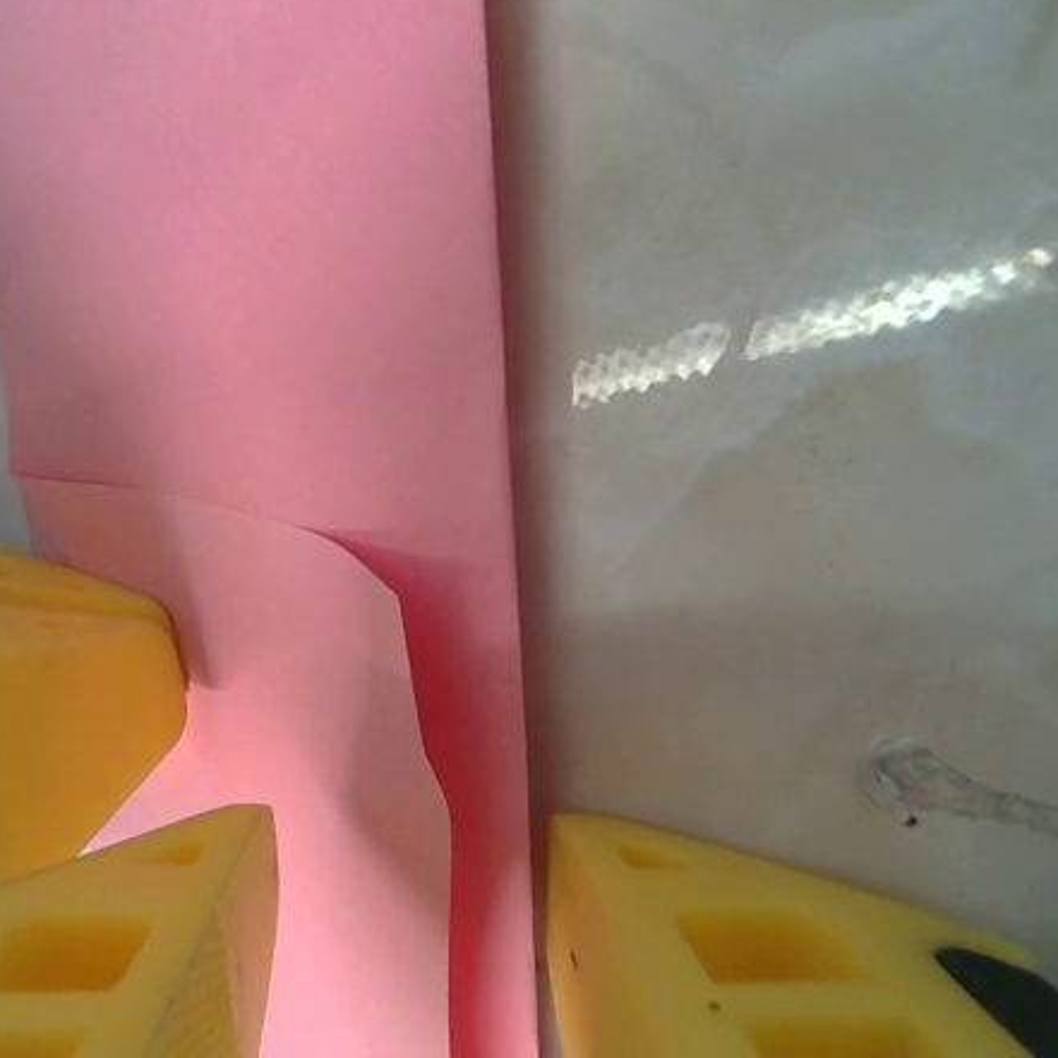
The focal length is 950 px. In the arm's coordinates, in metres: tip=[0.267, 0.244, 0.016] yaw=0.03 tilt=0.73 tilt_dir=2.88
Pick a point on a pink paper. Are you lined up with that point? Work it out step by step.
Pink paper: at (221, 109)
Going straight down, the gripper lands at: (446, 827)
Offset right in the picture: about -0.028 m
Offset up in the picture: about 0.072 m
Picture right, in the arm's axes = (cos(yaw), sin(yaw)) = (cos(0.03), sin(0.03)) = (1.000, 0.030)
Picture up, in the arm's axes = (-sin(yaw), cos(yaw)) = (-0.030, 1.000)
Move = offset right * picture right + offset up * picture up = -0.028 * (1.000, 0.030) + 0.072 * (-0.030, 1.000) = (-0.030, 0.071) m
New position = tip + move = (0.267, 0.244) + (-0.030, 0.071) = (0.237, 0.315) m
Length of the move = sqrt((-0.030)^2 + 0.071^2) = 0.077 m
Lined up (within 0.02 m)? 0.077 >= 0.02, so no
